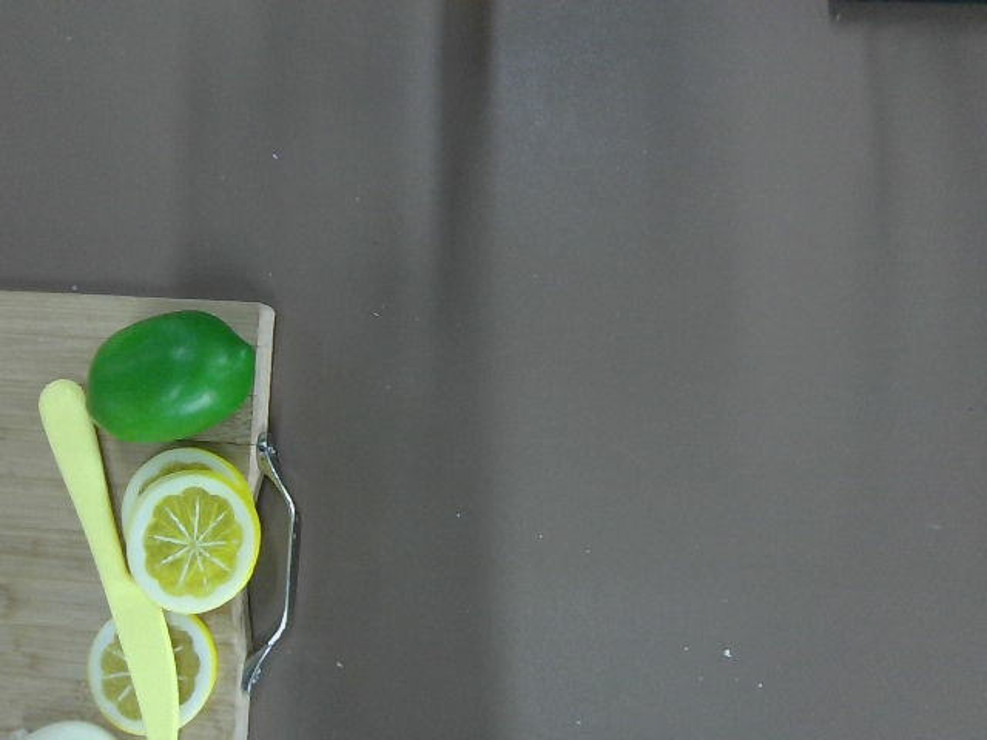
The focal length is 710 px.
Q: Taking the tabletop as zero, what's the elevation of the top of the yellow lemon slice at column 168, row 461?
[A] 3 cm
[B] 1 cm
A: A
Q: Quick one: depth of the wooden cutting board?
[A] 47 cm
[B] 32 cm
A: B
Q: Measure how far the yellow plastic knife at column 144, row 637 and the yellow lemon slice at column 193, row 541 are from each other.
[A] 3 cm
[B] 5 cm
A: B
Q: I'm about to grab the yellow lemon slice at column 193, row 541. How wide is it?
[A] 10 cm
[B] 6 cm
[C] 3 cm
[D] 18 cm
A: B
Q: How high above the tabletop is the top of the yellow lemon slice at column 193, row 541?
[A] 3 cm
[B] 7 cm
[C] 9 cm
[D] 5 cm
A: A
